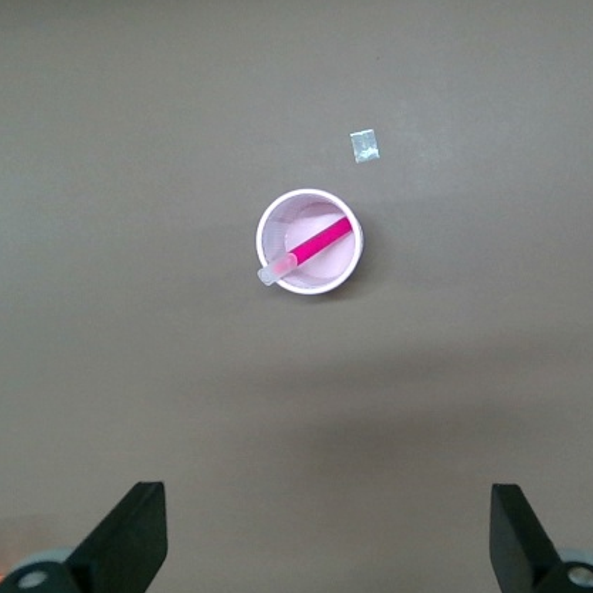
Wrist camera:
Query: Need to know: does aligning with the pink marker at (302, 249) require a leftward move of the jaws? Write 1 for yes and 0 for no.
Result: 1
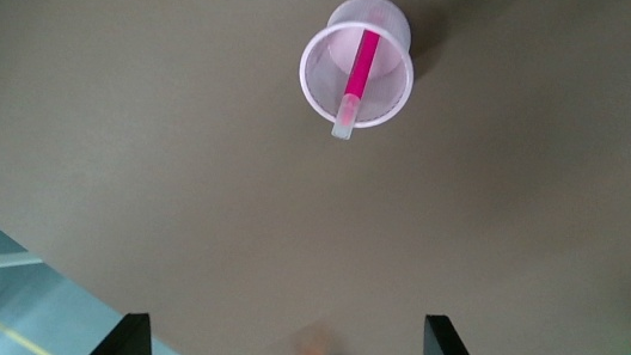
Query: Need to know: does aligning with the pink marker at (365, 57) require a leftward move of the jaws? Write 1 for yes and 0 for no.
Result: 0
